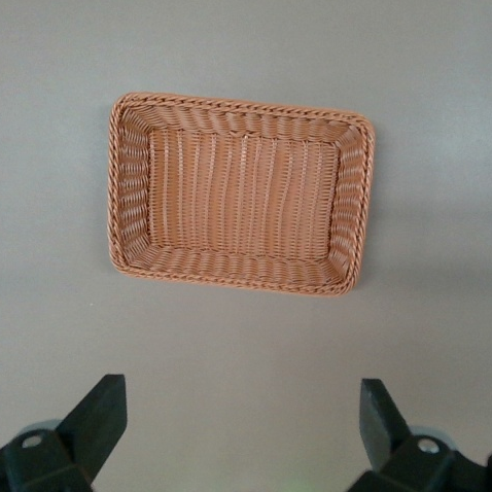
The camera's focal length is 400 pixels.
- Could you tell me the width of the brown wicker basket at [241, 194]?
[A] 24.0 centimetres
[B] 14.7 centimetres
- [A]
